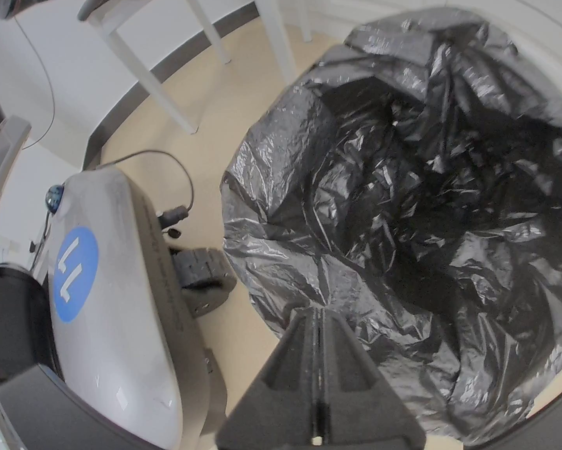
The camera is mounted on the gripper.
<question>Does the spot at (254, 55) lie beyond 100 cm of the camera? (yes/no)</question>
<answer>No</answer>
<question>Does the spot at (192, 58) lie beyond 50 cm of the camera? (yes/no)</question>
<answer>Yes</answer>
<question>Does the spot at (144, 322) lie beyond 30 cm of the camera? (yes/no)</question>
<answer>No</answer>
<question>Does the spot at (231, 139) lie beyond 20 cm of the camera? (yes/no)</question>
<answer>Yes</answer>
